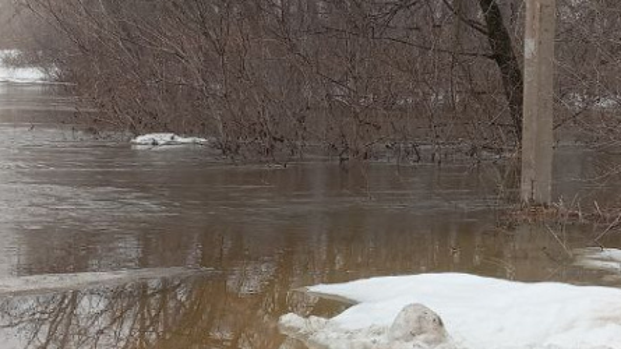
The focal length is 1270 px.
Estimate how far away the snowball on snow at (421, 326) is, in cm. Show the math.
Endpoints: (387, 331), (447, 331)
Actual size ≈ 33.8 cm
Size in pixels = 447 − 387 = 60 px
Distance = focal length × actual size ÷ size in pixels = 1270 × 33.8 ÷ 60 = 715.4 cm
